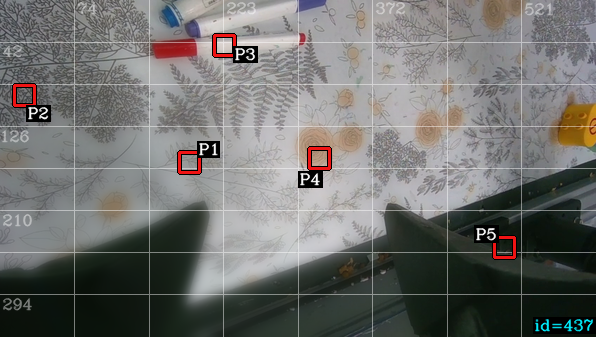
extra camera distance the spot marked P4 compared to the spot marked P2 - 3.7 inches
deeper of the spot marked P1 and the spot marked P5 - The spot marked P5
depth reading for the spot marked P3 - 9.3 inches
